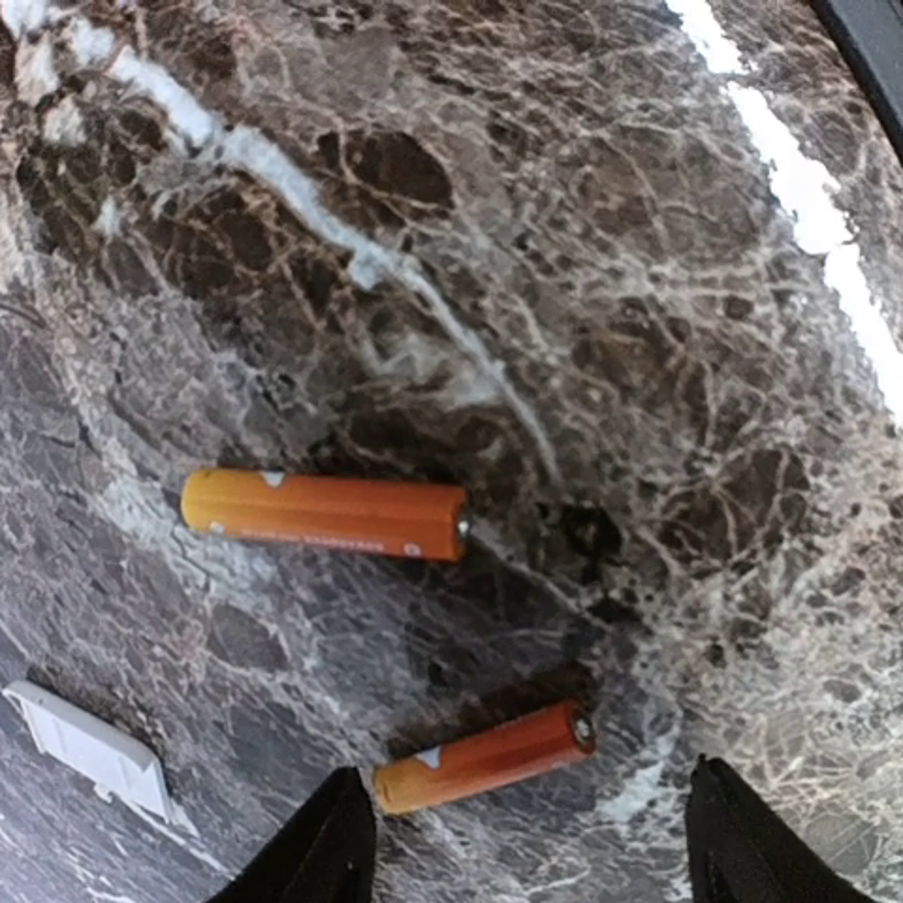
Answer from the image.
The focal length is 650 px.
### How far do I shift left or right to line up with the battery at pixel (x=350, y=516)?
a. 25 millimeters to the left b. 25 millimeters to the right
a

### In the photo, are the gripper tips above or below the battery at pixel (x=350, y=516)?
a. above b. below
b

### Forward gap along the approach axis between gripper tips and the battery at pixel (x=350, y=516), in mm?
11 millimeters

